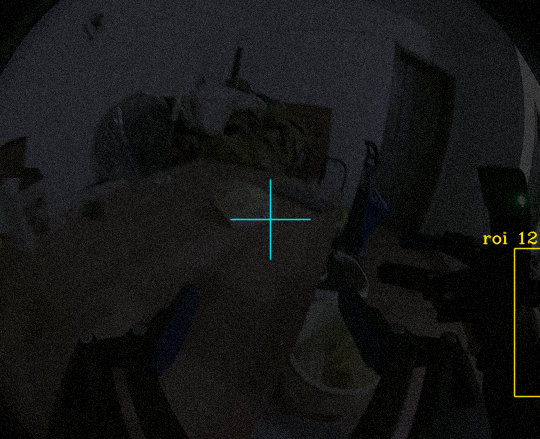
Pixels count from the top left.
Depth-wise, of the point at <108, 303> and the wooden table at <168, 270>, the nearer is the point at <108, 303>.
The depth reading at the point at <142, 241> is 30.8 cm.
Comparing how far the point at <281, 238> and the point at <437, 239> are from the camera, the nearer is the point at <437, 239>.
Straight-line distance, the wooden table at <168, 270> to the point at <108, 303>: 10.2 cm.
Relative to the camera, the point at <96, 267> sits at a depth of 23.3 cm.
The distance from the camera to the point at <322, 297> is 80.4 cm.
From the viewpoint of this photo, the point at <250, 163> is 77.7 cm away.
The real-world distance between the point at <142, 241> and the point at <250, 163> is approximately 56.6 cm.
